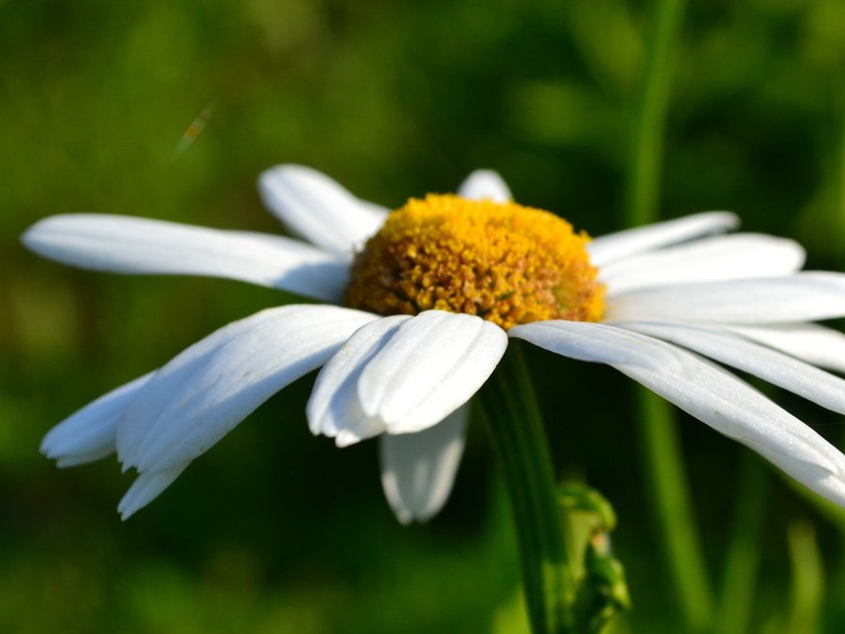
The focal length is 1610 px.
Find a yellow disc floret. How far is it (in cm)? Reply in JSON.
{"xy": [477, 263], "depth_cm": 10.2}
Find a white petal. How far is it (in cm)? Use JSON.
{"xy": [186, 252], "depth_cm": 10.6}
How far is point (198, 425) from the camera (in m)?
0.086
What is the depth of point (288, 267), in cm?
11.2
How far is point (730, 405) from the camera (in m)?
0.086
